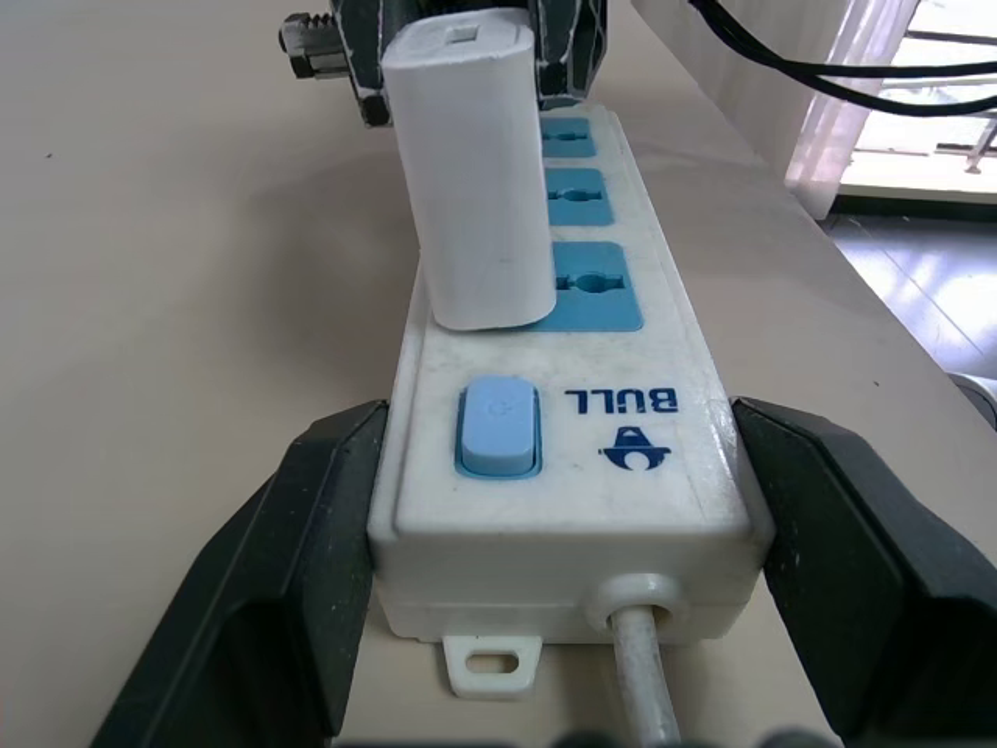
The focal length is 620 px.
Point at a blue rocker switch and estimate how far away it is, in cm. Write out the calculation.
Position in the image: (500, 413)
Edge pixels: (458, 427), (538, 427)
Apparent size = 538 - 458 = 80 px
Real size: about 1.2 cm
Distance = focal length * real size / apparent size = 620 * 1.2 / 80 = 9.3 cm
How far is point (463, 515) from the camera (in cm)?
8.3
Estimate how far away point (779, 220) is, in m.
0.217
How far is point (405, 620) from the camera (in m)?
0.096
